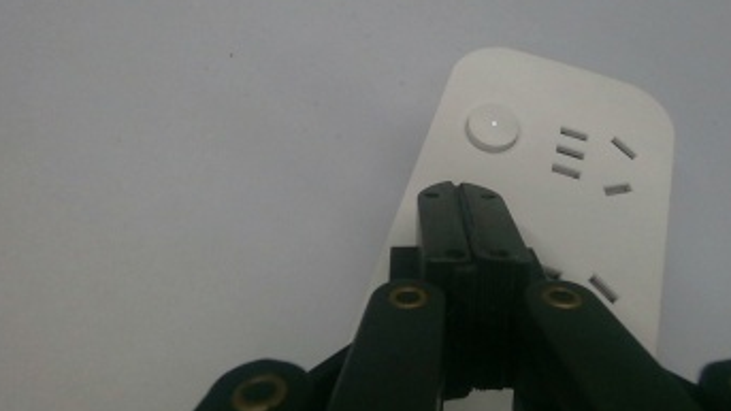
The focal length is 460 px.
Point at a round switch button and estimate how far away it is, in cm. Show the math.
Location: (491, 128)
Edge pixels: (474, 109), (510, 145)
Apparent span = sqrt((510 - 474)^2 + (145 - 109)^2) = 51 px
Physical span ≈ 1.4 cm
Depth = focal length * physical span / apparent span = 460 * 1.4 / 51 = 12.6 cm
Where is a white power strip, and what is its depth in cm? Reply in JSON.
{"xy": [580, 218], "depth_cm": 11.6}
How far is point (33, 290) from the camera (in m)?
0.13
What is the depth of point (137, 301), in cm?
12.8
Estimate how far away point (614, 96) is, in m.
0.13
